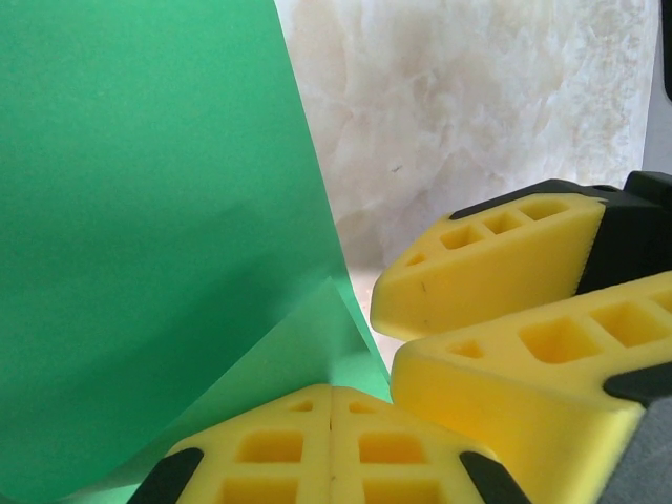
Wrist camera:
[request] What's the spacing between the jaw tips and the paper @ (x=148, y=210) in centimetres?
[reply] 5.8 cm
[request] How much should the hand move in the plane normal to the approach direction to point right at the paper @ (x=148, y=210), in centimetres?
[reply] left: 3.8 cm, up: 4.3 cm
